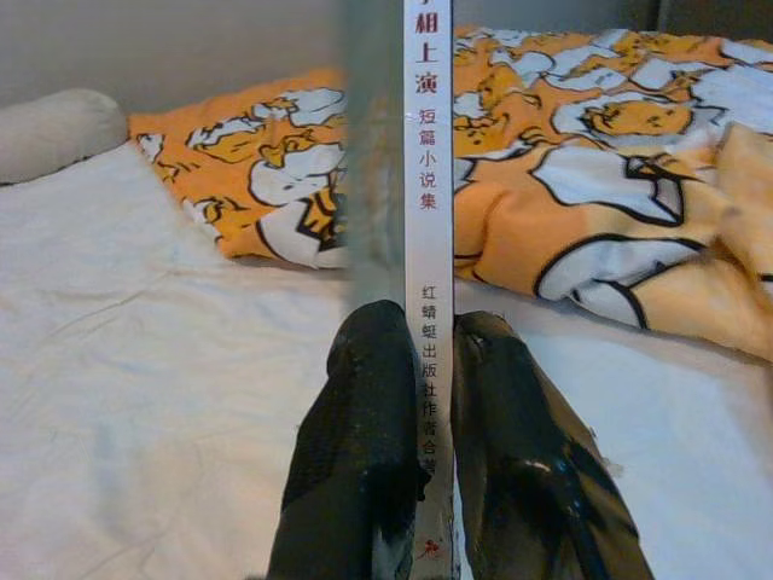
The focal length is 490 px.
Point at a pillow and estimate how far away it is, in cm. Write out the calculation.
Location: (56, 128)
Opposite edges: (47, 96), (67, 166)
Apparent size = √((67 - 47)² + (166 - 96)²) = 73 px
True size ≈ 13.7 cm
Depth = focal length × true size / apparent size = 490 × 13.7 / 73 = 92.0 cm
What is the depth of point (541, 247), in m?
0.349
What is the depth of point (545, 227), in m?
0.350
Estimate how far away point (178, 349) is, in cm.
41.0
